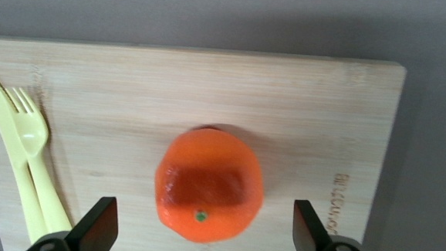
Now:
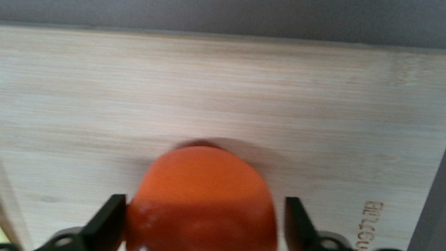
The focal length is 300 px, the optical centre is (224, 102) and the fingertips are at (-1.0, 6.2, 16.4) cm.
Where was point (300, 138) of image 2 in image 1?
[285, 124]
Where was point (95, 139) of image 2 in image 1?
[134, 126]
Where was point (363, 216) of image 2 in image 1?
[334, 186]
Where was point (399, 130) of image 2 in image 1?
[356, 118]
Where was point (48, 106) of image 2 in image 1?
[101, 101]
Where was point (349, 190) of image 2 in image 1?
[322, 165]
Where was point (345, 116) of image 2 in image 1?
[316, 108]
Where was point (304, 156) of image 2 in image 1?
[288, 138]
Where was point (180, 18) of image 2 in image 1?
[199, 38]
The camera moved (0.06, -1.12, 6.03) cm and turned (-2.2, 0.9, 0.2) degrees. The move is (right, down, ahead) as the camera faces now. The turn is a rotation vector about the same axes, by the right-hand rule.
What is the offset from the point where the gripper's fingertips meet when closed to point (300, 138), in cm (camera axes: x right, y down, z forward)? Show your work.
Same point in image 1: (285, 124)
Lens distortion: small
With the camera's turn undone = (285, 124) rotated by (2.2, -0.9, -0.2) degrees = (280, 112)
Disparity in y = 112 − 138 = -26 px
Pixels from centre = 112 − 102 = 10 px
Depth = (focal length × move down − pixels from centre × move ahead) / disparity = (300 × (-1.12) − 10 × 6.03) / (-26) = (-336 − 60.3) / (-26) = -396.3 / (-26) = 15.2 cm
Right of the camera = (x − centre x) × depth / focal length = (300 − 224) × 15.2 / 300 = 3.9 cm
Down from the camera = (y − centre y) × depth / focal length = (138 − 102) × 15.2 / 300 = 1.8 cm
From the fingertips = (right, down, depth) − fingertips = (3.9, 1.8, 15.2) − (-1.0, 6.2, 16.4) = (4.9, -4.4, -1.2) cm
Between the fingers? no
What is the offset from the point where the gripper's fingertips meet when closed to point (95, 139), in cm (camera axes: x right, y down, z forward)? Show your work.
Same point in image 1: (134, 126)
Lens distortion: small
With the camera's turn undone = (134, 126) rotated by (2.2, -0.9, -0.2) degrees = (129, 115)
Disparity in x = 129 − 95 = 34 px
Pixels from centre = 129 − 224 = -95 px
Depth = (focal length × move right − pixels from centre × move ahead) / disparity = (300 × 0.06 − (-95) × 6.03) / 34 = (18 − (-572.85)) / 34 = 590.85 / 34 = 17.4 cm
Right of the camera = (x − centre x) × depth / focal length = (95 − 224) × 17.4 / 300 = -7.5 cm
Down from the camera = (y − centre y) × depth / focal length = (139 − 102) × 17.4 / 300 = 2.1 cm
From the fingertips = (right, down, depth) − fingertips = (-7.5, 2.1, 17.4) − (-1.0, 6.2, 16.4) = (-6.5, -4.1, 1.0) cm
Between the fingers? no
